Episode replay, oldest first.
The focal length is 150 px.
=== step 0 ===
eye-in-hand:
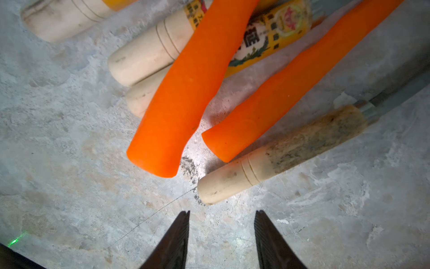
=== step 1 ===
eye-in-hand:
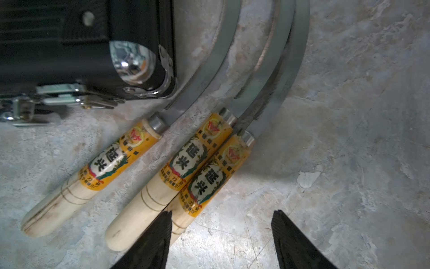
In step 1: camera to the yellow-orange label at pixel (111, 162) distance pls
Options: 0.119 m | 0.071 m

0.119 m

